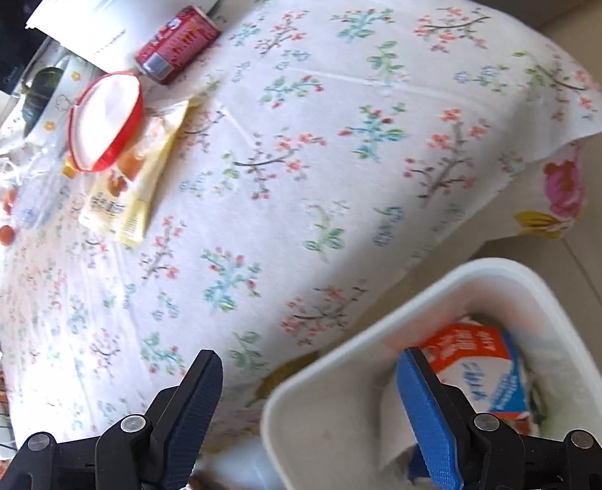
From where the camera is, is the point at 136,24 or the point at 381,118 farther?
the point at 136,24

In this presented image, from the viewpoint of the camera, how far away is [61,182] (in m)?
0.378

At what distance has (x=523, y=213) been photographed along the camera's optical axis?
211 mm

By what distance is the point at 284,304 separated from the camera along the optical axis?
193 mm

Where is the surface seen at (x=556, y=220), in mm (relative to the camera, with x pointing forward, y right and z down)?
(222, 235, -25)

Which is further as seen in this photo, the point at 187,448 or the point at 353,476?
the point at 353,476

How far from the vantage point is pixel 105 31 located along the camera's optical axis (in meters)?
0.246

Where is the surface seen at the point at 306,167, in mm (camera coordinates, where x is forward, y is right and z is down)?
(201, 3, -50)

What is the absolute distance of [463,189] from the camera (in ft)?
0.554

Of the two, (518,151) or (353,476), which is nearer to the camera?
(518,151)

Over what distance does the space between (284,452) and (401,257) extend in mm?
172

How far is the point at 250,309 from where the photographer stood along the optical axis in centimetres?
20.2

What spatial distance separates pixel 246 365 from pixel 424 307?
0.125m

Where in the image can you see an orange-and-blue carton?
(482, 366)

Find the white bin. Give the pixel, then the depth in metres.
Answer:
(487, 273), 0.170 metres

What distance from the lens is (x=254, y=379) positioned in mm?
219

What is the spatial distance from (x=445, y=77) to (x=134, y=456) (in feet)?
0.772

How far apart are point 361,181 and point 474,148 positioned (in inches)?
2.84

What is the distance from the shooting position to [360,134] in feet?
0.617
